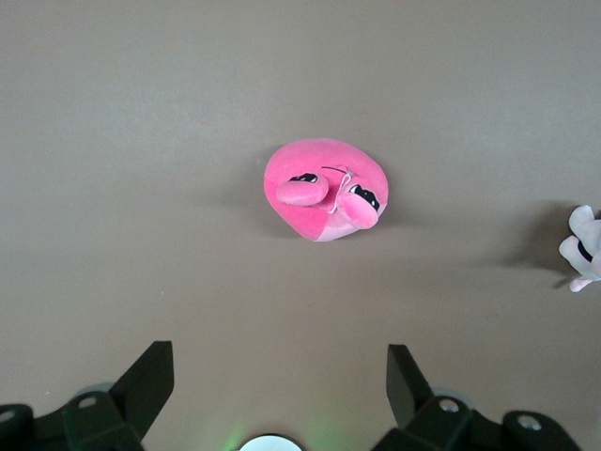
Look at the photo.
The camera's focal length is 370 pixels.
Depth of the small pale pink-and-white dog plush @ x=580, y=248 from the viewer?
Roughly 57.7 centimeters.
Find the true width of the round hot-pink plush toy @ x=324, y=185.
Roughly 17.1 centimeters.
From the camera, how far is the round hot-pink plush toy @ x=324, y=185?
Roughly 43.0 centimeters.
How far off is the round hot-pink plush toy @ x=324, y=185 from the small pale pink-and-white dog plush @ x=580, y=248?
Roughly 45.2 centimeters.
